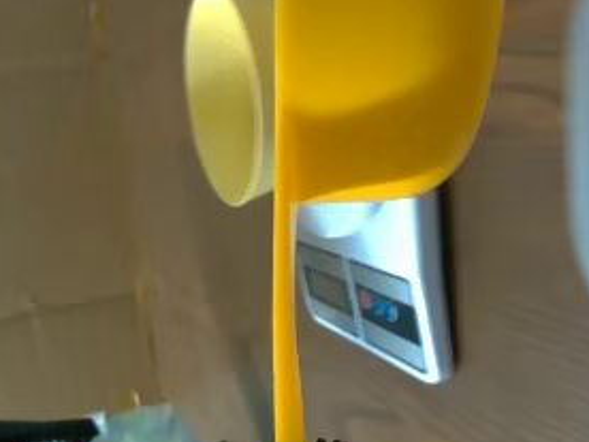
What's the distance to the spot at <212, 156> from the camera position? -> 43.4cm
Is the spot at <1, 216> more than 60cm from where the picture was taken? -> yes
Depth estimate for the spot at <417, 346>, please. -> 37.1cm
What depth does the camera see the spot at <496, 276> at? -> 32.9cm
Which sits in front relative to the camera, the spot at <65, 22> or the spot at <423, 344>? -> the spot at <423, 344>
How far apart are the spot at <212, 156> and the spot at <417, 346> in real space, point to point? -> 17.1cm
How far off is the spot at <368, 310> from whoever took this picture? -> 41.3cm
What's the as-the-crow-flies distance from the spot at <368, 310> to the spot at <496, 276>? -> 10.2cm
